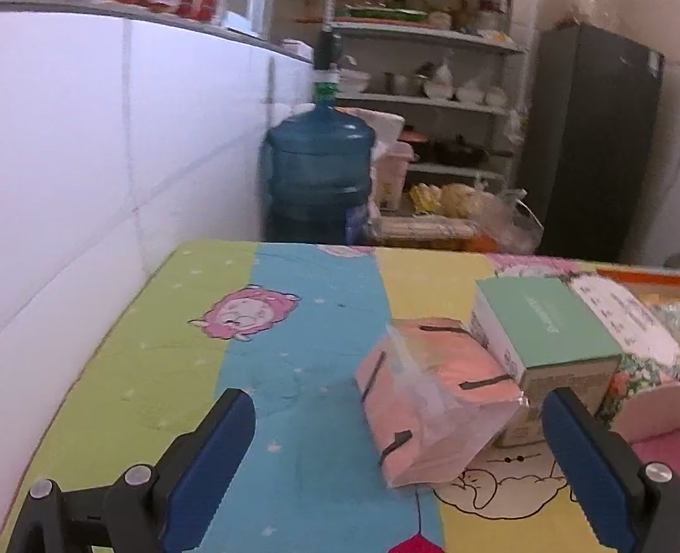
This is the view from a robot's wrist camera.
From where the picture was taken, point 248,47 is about 65.0 cm away.
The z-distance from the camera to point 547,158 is 173.0 cm.
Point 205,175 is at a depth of 53.4 cm.
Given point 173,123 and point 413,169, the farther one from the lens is point 413,169.
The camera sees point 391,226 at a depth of 99.4 cm.
